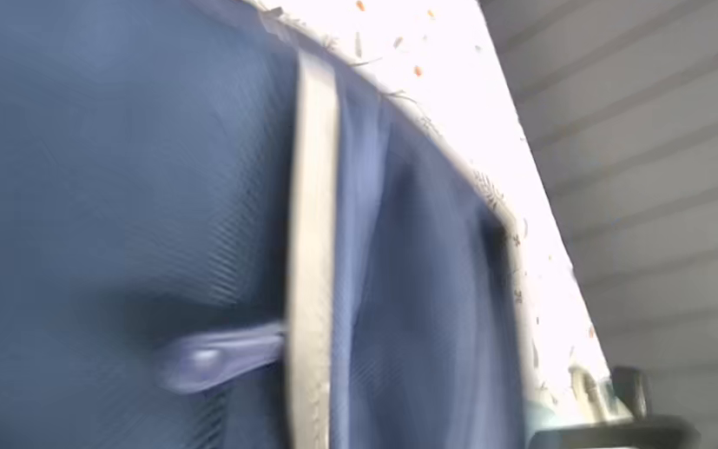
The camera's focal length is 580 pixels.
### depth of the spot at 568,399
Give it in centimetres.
56.9

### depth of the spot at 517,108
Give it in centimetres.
72.0

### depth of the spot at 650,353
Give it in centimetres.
68.5

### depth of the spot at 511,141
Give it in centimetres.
63.0

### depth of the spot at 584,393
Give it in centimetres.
58.5

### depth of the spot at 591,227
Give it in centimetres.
69.7

